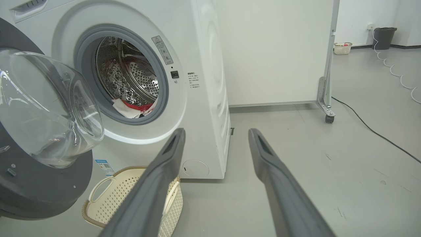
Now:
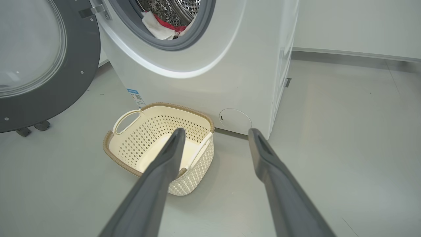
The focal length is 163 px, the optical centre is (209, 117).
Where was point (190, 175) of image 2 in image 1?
[165, 221]
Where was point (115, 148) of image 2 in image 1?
[93, 215]
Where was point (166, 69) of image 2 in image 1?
[134, 138]
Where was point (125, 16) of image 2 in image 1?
[100, 104]
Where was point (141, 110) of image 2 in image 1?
[113, 176]
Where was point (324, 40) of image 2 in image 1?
[250, 98]
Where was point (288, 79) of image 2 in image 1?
[232, 128]
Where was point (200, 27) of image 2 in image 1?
[159, 108]
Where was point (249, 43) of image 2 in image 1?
[193, 115]
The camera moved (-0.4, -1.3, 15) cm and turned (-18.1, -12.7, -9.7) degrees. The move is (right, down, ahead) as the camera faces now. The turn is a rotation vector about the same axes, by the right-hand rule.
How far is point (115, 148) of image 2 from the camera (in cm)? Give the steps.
Same point in image 1: (93, 215)
Lens distortion: too large to triangulate
Depth by eye ≈ 42.6 cm
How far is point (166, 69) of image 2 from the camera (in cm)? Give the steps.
Same point in image 1: (134, 138)
Lens distortion: small
Corrected for the turn = (134, 138) rotated by (18.1, 12.7, 9.7) degrees = (175, 77)
Disparity in x = 175 − 166 = 9 px, too small to triangulate
Depth by eye ≈ 47.1 cm
